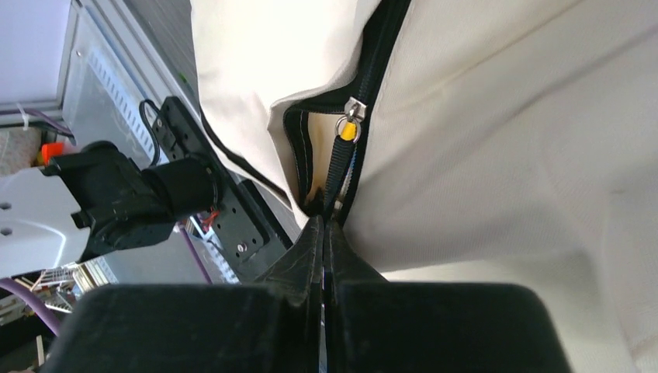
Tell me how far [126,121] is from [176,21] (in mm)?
180

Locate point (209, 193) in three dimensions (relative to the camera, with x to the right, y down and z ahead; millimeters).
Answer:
(-130, 6, 358)

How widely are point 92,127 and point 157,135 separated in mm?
195

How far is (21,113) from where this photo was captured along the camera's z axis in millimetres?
515

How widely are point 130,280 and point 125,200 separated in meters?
0.41

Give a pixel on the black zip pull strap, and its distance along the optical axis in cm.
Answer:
(339, 166), 14.3 cm

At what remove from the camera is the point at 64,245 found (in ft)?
0.78

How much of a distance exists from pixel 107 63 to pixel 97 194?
261 millimetres

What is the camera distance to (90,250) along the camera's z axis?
256mm

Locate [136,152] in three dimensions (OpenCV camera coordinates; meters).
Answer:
(-0.268, -0.048, 0.458)

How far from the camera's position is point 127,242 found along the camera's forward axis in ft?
0.91

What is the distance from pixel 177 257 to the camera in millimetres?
478

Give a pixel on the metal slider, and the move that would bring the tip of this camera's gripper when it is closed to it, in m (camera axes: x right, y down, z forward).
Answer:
(353, 107), offset (0.012, -0.050, -0.009)

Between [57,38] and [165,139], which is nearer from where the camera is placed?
[165,139]

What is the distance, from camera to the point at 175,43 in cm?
35.3

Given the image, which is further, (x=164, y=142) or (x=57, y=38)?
(x=57, y=38)

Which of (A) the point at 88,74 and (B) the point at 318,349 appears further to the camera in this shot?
(A) the point at 88,74

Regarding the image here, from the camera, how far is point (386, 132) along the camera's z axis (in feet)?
0.50

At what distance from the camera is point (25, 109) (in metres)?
0.52
